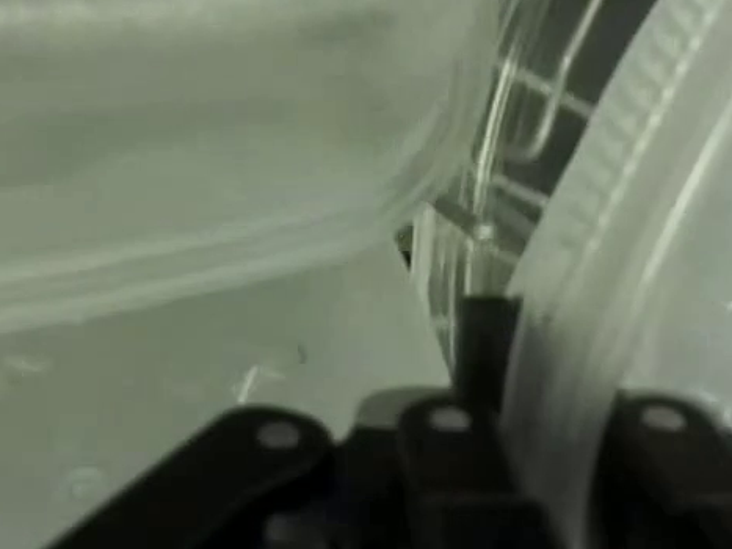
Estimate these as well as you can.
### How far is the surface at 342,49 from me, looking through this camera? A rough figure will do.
6 inches

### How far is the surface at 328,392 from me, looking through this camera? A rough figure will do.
8 inches

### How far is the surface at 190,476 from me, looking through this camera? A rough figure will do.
5 inches

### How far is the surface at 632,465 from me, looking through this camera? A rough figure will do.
5 inches

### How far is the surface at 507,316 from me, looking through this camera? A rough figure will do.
6 inches

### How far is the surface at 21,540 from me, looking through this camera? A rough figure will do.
8 inches

